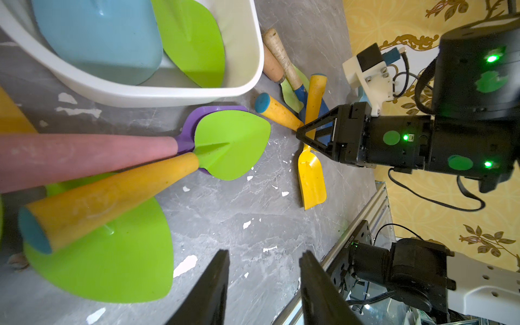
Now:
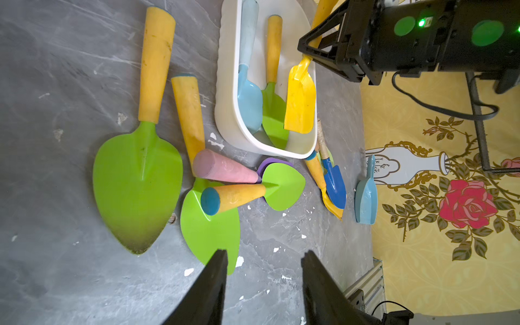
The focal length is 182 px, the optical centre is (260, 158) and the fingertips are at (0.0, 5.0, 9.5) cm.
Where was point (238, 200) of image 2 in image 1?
[119, 202]
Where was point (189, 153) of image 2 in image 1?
out of view
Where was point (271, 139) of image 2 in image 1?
[191, 76]
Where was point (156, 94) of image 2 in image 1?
out of view
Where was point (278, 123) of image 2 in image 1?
[201, 48]
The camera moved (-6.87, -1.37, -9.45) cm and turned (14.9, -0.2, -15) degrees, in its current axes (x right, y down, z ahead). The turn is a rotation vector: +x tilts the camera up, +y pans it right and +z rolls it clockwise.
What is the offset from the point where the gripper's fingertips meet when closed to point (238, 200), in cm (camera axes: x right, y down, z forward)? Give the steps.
Match in image 1: (119, 202)
Lens distortion: small
Corrected for the turn = (119, 202) rotated by (-14.9, 0.2, 15) degrees = (96, 213)
Disparity in x = 96 − 238 = -142 px
Pixels from centre = 96 − 260 = -164 px
Depth = (focal length × move right − pixels from centre × move ahead) ÷ disparity = (182 × (-6.87) − (-164) × (-9.45)) ÷ (-142) = (-1250.34 − 1549.8) ÷ (-142) = -2800.14 ÷ (-142) = 19.7 cm
Right of the camera ≈ -2.3 cm
Down from the camera ≈ 4.3 cm
From the fingertips = (right, down, depth) − fingertips = (-2.3, 4.3, 19.7) − (0.0, 5.0, 9.5) = (-2.3, -0.7, 10.2) cm
Between the fingers? no
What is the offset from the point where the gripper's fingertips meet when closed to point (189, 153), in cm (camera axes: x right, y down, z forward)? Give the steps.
Match in image 1: out of view, so can't triangulate
Depth by eye ≈ 20.0 cm
Right of the camera = (x − centre x) × depth ÷ focal length = (189 − 260) × 20.0 ÷ 182 = -7.8 cm
Down from the camera = (y − centre y) × depth ÷ focal length = (153 − 158) × 20.0 ÷ 182 = -0.5 cm
From the fingertips = (right, down, depth) − fingertips = (-7.8, -0.5, 20.0) − (0.0, 5.0, 9.5) = (-7.8, -5.5, 10.5) cm
Between the fingers? no
